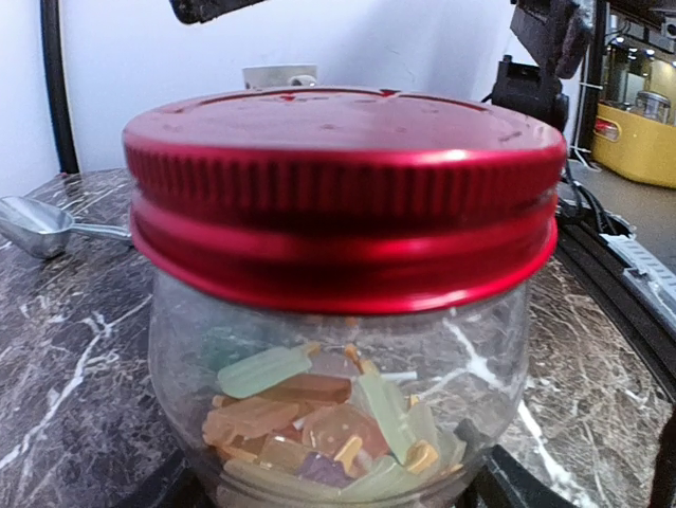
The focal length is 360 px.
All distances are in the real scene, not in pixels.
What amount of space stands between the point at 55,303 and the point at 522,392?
30.3cm

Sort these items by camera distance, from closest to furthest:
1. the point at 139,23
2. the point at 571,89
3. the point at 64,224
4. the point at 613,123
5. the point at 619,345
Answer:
the point at 619,345 < the point at 64,224 < the point at 139,23 < the point at 613,123 < the point at 571,89

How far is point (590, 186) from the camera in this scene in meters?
0.449

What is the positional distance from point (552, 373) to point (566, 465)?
5.7 cm

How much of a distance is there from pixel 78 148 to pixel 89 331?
1.968 ft

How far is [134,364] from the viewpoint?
16.8cm

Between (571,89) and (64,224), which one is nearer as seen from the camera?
(64,224)

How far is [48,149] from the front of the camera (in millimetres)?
523

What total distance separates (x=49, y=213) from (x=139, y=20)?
432 millimetres

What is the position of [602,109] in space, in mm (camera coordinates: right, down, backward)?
(509, -276, -531)

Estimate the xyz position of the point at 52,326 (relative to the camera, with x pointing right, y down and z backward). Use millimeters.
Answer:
(-190, 48, -187)

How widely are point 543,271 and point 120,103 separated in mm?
696

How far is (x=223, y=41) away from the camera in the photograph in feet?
1.660

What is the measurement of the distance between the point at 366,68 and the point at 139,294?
48.5 centimetres

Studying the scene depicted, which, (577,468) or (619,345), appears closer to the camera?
(577,468)

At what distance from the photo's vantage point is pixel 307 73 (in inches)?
15.12

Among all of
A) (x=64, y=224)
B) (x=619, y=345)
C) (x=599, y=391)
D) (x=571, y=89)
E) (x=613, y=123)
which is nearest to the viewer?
(x=599, y=391)

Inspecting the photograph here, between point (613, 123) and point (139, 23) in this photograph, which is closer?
point (139, 23)

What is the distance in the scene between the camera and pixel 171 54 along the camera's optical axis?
51.0 cm

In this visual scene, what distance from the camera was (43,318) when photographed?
19.3 centimetres

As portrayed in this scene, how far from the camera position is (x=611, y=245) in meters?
0.287

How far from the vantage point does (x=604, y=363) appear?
0.165 meters

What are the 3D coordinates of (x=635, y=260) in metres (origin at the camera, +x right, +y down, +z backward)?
(0.275, 0.006, -0.258)
